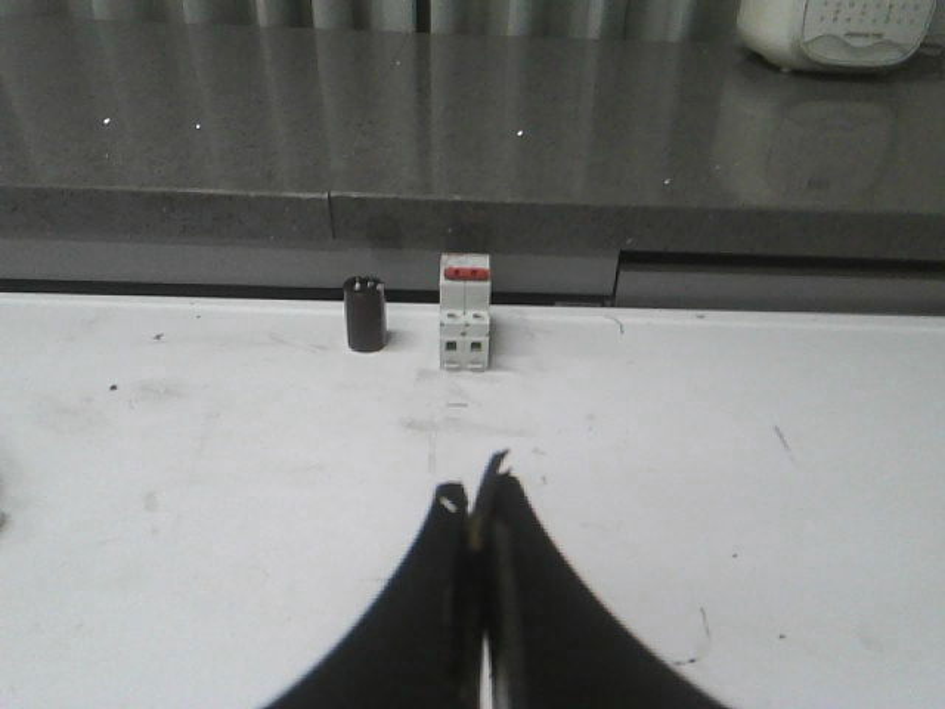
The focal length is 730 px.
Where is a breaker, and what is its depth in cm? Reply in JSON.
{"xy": [464, 273], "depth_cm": 49.6}
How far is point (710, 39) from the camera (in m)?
1.11
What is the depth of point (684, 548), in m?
0.39
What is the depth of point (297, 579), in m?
0.37
